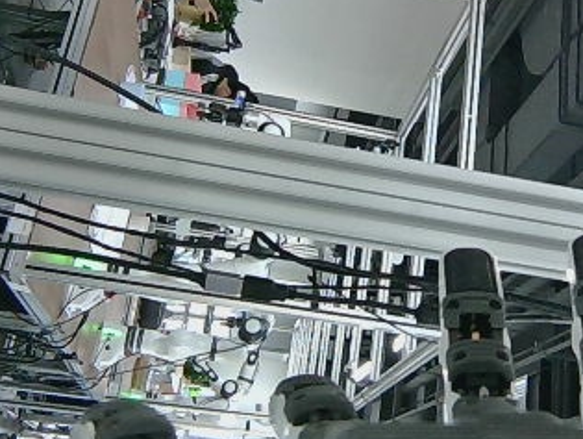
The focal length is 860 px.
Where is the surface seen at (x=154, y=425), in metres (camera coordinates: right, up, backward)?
(-0.043, -0.065, -0.283)

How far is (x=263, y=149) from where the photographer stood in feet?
1.951

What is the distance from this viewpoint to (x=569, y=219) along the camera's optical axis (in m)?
0.557

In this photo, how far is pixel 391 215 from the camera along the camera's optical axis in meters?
0.582

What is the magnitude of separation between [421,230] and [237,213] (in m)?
0.125

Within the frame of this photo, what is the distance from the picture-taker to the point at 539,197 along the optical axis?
1.851 feet

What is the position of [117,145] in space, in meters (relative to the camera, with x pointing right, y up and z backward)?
(-0.115, 0.050, -0.592)

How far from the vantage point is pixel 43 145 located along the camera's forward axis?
590 mm

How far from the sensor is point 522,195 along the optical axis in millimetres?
567

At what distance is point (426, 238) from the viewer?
1.902ft

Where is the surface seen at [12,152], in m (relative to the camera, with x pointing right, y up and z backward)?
(-0.182, 0.044, -0.589)

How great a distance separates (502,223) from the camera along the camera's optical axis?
568mm

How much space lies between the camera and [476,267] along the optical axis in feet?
0.949
